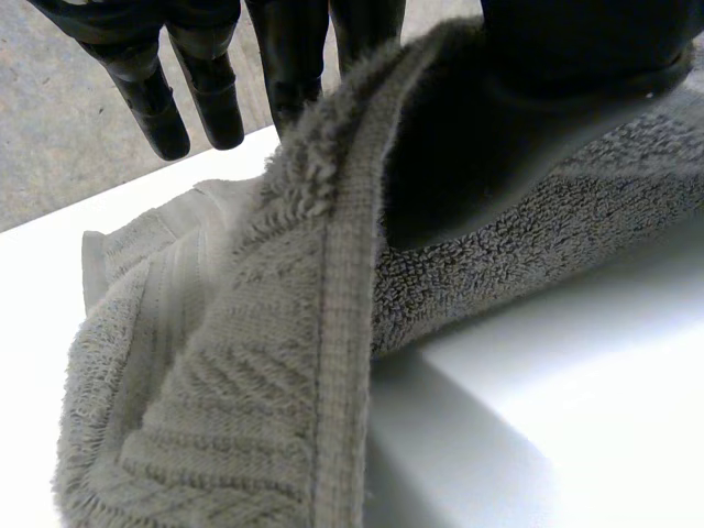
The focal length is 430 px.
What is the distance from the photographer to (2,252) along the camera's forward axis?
0.488 m

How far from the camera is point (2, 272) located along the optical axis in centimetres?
43.8

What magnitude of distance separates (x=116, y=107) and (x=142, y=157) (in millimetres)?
74

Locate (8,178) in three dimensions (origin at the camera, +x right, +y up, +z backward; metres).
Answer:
(-0.453, 0.117, -0.561)

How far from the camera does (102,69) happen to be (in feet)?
1.870

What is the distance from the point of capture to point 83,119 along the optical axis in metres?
0.579

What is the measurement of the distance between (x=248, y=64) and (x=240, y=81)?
0.094ft

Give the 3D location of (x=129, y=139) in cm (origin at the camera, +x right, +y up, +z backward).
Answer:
(-32.0, 18.4, -61.3)

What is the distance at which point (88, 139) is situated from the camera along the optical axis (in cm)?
58.9

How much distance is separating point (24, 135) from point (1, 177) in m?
0.063

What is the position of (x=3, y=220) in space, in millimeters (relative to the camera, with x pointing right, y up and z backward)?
(-468, 63, -573)

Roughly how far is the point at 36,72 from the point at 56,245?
0.241 meters

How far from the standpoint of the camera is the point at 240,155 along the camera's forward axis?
598 millimetres

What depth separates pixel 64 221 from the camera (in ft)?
1.781

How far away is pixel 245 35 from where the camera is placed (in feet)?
2.100

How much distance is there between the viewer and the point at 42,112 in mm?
555
